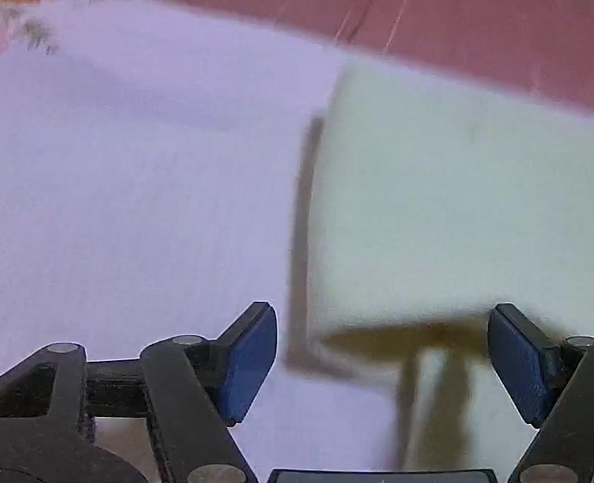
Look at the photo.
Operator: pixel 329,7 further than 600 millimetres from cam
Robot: yes
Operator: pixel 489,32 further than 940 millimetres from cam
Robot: yes
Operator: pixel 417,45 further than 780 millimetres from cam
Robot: yes
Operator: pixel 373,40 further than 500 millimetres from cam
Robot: yes
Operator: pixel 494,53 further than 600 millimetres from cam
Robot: yes
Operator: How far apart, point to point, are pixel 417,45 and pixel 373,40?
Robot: The Euclidean distance from pixel 417,45 to pixel 373,40 measures 8.5 centimetres.
